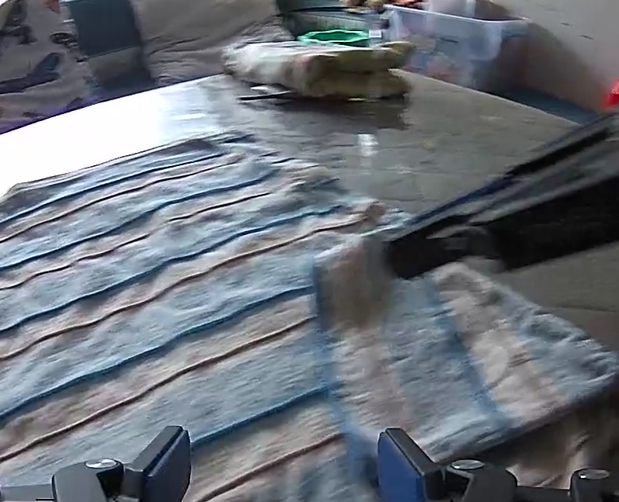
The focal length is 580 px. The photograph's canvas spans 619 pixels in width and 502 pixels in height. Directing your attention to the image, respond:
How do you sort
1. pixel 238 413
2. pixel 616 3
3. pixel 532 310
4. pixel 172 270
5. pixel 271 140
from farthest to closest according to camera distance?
pixel 616 3 > pixel 271 140 > pixel 172 270 > pixel 532 310 > pixel 238 413

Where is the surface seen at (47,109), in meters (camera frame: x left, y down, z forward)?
(0.848, -0.480, 1.720)

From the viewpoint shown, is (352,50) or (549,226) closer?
(549,226)

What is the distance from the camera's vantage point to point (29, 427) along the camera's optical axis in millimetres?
210

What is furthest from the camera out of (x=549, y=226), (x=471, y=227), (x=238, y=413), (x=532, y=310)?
(x=532, y=310)

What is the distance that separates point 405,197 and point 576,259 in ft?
0.416

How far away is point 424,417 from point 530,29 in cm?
192.5

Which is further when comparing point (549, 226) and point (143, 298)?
point (143, 298)

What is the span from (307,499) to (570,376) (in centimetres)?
12.3

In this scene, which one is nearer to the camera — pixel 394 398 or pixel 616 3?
pixel 394 398

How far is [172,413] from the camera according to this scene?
0.217 meters

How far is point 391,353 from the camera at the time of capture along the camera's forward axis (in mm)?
245

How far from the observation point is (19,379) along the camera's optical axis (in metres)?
0.235

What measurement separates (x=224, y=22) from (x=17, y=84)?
0.820 m

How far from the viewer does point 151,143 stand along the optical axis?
0.500m

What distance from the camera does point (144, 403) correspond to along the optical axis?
22.3 centimetres

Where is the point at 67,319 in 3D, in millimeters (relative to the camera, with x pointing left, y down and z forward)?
(123, 33, 275)

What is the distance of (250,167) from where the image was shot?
16.72 inches

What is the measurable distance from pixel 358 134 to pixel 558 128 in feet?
0.747

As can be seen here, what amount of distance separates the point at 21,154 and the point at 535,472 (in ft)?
1.632

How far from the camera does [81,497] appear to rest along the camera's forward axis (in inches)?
3.43

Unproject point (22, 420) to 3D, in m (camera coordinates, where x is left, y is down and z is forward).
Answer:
(0.120, 0.069, 0.213)

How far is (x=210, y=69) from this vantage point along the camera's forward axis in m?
1.993
